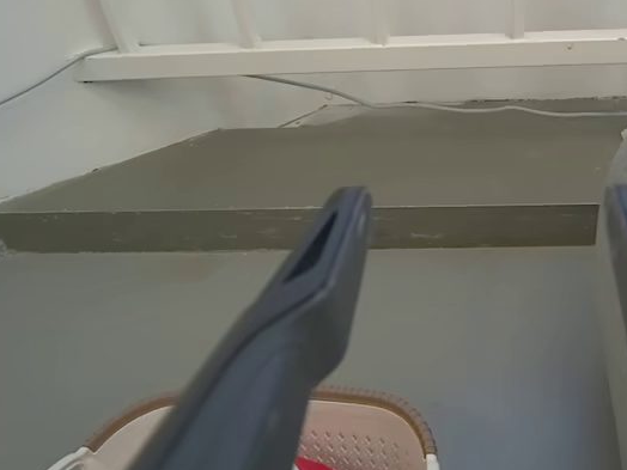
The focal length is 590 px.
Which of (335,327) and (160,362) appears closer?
(335,327)

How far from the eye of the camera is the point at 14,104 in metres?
0.961

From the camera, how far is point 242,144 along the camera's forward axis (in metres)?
1.060

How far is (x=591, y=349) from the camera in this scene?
0.638 m

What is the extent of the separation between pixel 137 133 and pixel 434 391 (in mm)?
685

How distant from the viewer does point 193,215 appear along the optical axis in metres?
0.922

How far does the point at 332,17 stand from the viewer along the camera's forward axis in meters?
0.910

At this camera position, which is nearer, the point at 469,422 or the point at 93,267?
the point at 469,422

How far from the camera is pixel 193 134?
1117mm

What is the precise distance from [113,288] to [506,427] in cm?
59.1

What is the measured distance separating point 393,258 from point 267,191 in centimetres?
21.8

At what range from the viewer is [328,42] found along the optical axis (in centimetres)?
85.6

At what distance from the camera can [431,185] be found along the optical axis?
84.2 cm

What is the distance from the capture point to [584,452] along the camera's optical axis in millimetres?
553

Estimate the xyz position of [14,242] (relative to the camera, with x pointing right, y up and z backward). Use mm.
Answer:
(-448, -5, -1046)

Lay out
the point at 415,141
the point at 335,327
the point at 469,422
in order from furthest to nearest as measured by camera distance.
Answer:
1. the point at 415,141
2. the point at 469,422
3. the point at 335,327

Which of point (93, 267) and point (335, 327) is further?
point (93, 267)

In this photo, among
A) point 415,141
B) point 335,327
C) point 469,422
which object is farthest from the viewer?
point 415,141

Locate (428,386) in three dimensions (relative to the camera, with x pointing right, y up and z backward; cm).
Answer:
(12.7, -16.8, -66.3)

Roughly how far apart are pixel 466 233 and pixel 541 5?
35.7cm

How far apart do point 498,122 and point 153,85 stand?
0.576 meters

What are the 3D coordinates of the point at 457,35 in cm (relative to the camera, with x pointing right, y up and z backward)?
(21.1, 30.0, -84.2)

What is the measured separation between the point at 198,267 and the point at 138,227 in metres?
0.112
